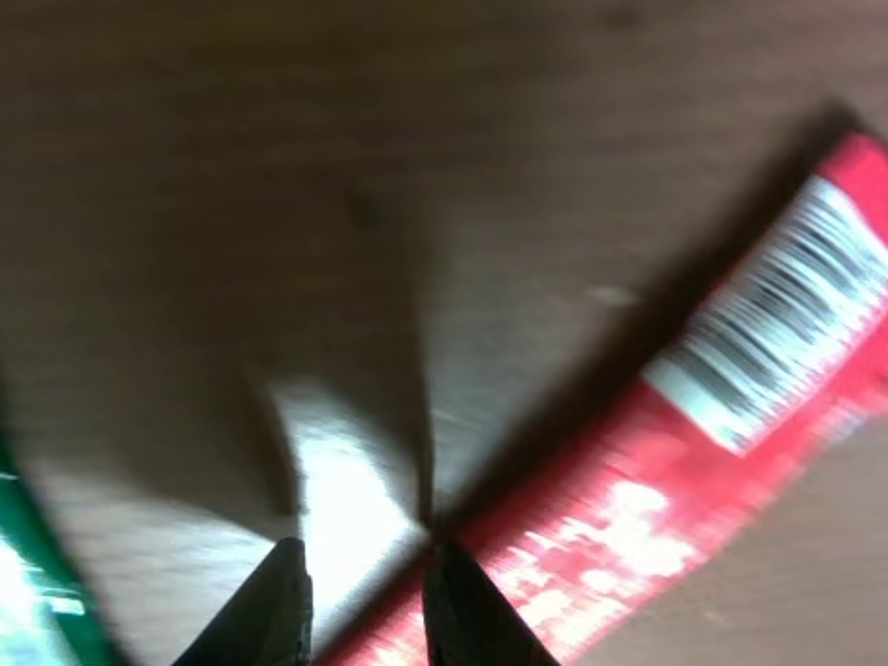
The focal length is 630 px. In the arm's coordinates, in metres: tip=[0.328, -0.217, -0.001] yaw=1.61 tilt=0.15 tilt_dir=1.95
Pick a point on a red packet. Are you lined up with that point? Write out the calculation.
Red packet: pixel (844, 299)
Going straight down, the gripper lands at: (350, 538)
Offset right in the image ≈ 0.066 m
Offset up in the image ≈ 0.042 m
Image right, in the arm's axes = (cos(yaw), sin(yaw)) = (cos(1.61), sin(1.61)) = (-0.039, 0.999)
Image up, in the arm's axes = (-sin(yaw), cos(yaw)) = (-0.999, -0.039)
Move = offset right × image right + offset up × image up = 0.066 × (-0.039, 0.999) + 0.042 × (-0.999, -0.039) = (-0.045, 0.064) m
Goal = tip + move = (0.328, -0.217) + (-0.045, 0.064) = (0.283, -0.153) m
Length of the move = √((-0.045)² + 0.064²) = 0.078 m
Lined up (within 0.02 m)? 0.078 ≥ 0.02, so no
